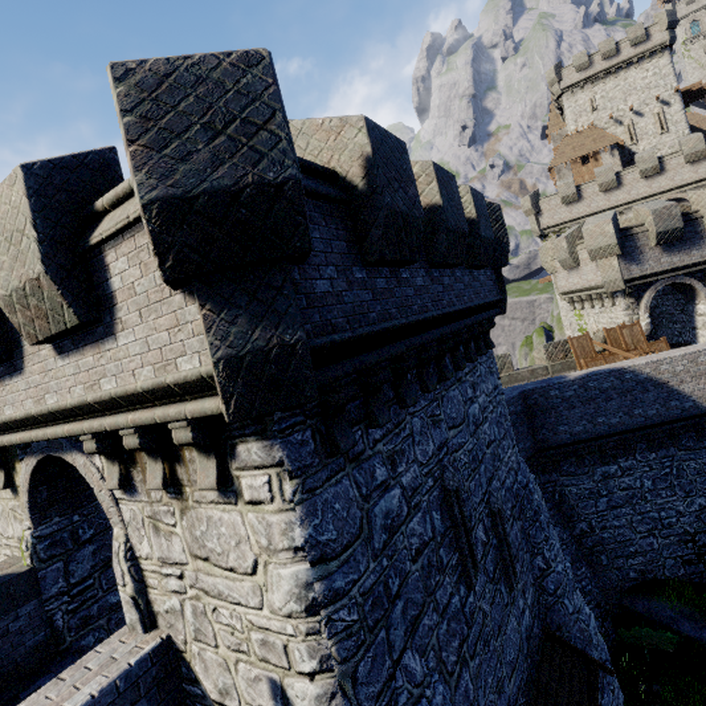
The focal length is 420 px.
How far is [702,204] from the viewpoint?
2192 cm

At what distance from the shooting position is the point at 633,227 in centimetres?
2206

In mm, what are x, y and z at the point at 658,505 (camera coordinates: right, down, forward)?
(12799, 6363, 18973)

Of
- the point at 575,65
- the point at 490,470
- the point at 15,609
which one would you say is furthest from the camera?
the point at 575,65

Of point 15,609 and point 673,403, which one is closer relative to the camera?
point 15,609

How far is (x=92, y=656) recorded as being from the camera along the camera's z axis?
5678mm

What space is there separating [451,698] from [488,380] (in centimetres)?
693

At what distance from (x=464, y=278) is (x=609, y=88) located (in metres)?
52.9

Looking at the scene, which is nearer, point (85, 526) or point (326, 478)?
point (326, 478)

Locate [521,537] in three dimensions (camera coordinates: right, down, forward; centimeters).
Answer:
(422, 464, 1124)

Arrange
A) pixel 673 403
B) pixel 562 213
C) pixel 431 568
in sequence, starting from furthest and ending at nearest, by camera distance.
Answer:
1. pixel 562 213
2. pixel 673 403
3. pixel 431 568

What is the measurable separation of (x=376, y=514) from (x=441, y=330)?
3.62 m

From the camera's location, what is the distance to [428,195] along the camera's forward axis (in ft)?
24.5

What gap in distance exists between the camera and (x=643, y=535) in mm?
19022

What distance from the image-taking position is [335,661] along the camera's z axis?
15.1 feet

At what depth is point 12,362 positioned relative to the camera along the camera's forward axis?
6.06 metres

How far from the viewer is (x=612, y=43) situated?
4539 centimetres

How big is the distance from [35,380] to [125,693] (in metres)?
4.19

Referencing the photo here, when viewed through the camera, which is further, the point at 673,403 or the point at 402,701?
the point at 673,403

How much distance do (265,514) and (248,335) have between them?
2038 mm

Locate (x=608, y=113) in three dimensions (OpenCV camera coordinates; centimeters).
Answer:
(2802, -2654, 4743)

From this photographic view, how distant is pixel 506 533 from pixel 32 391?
9.61 meters

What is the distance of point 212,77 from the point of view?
3417 millimetres
